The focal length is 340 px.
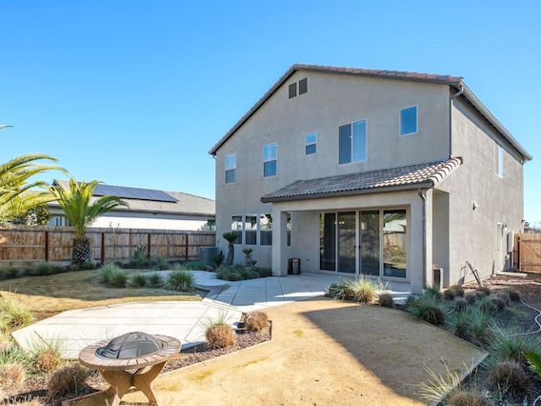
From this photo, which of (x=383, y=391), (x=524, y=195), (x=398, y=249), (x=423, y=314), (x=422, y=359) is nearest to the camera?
(x=383, y=391)

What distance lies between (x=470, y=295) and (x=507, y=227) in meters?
10.1

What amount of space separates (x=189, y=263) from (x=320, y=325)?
42.6 feet

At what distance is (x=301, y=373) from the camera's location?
15.8ft

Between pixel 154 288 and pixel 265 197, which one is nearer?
pixel 154 288

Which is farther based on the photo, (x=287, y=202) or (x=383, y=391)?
(x=287, y=202)

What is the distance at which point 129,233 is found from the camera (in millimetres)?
19311

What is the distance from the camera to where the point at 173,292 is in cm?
1080

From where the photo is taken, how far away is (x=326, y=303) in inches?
365

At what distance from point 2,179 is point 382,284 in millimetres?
12249

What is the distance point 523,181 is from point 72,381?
940 inches

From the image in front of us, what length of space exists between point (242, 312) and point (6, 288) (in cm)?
834

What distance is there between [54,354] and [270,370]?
10.1ft

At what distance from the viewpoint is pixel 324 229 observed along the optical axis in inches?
580

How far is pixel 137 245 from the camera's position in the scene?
19.5 m

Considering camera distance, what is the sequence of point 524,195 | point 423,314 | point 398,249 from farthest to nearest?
1. point 524,195
2. point 398,249
3. point 423,314

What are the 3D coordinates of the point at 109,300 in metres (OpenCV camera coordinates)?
(-4.49, 2.71, 9.42)

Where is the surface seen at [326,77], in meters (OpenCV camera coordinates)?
(2.43, -5.48, 15.11)

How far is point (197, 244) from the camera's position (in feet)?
70.9

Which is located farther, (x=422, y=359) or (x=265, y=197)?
(x=265, y=197)

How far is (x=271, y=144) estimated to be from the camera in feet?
56.6

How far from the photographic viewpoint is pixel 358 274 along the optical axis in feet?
43.8

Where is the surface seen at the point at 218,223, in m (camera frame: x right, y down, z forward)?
(-3.02, 1.19, 19.84)
